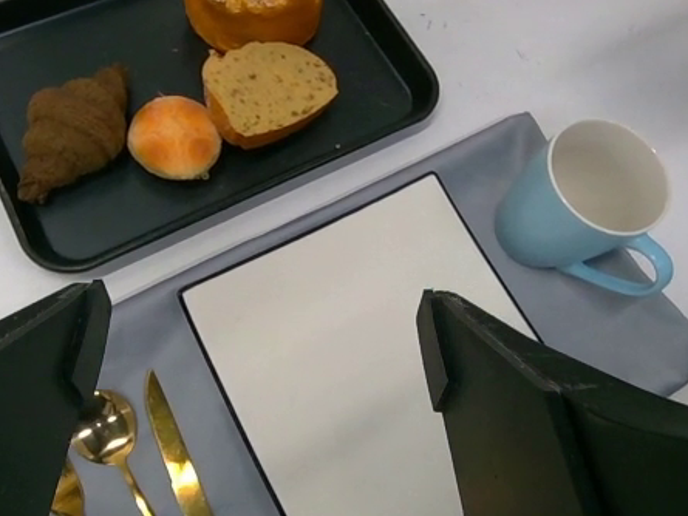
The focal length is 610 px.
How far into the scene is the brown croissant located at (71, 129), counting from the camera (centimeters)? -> about 39cm
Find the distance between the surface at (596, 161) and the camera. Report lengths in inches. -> about 17in
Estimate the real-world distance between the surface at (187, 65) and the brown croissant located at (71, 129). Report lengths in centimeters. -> about 12cm
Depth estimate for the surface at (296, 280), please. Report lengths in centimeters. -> about 42cm
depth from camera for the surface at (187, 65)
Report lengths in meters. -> about 0.48m
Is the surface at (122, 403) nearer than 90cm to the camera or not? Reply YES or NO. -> YES
